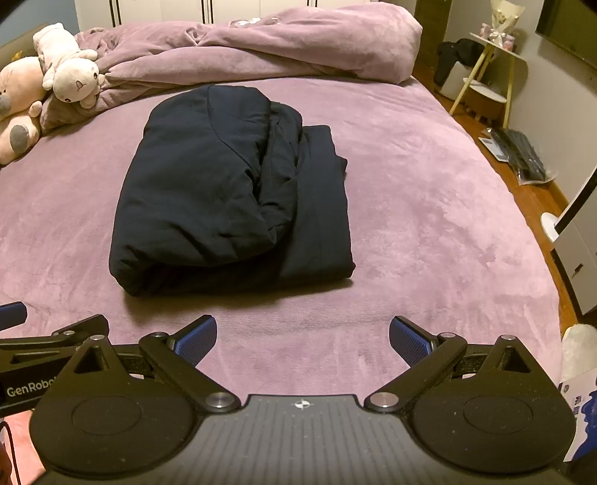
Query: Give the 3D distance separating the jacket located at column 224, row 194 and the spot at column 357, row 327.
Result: 193mm
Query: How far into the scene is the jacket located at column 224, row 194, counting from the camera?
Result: 259mm
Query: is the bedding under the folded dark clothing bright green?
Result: no, it's pinkish purple
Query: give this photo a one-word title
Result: bedroom
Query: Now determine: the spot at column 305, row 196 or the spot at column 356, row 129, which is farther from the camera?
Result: the spot at column 356, row 129
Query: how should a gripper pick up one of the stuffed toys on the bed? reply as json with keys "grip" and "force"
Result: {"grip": "pinch around the middle of the body", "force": "gentle, since it's soft"}
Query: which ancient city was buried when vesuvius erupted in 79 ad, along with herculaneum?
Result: pompeii
